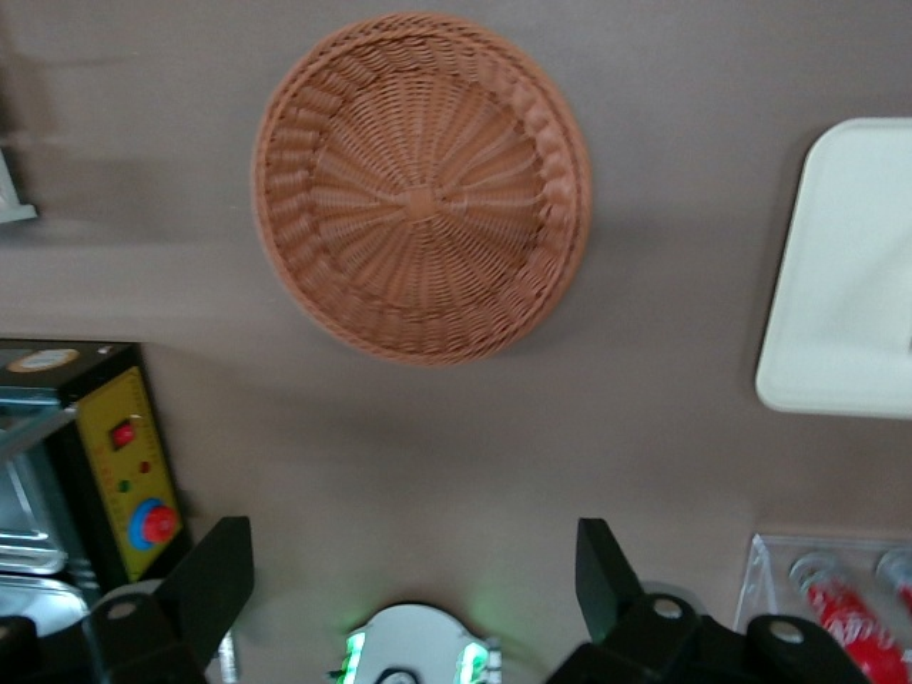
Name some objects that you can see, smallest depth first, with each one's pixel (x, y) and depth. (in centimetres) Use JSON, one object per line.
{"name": "round wicker basket", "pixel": [422, 190], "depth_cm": 51.0}
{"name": "white plastic tray", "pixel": [838, 339], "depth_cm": 51.7}
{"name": "black and yellow machine", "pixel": [90, 502], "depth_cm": 56.3}
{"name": "red soda can", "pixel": [827, 586], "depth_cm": 57.6}

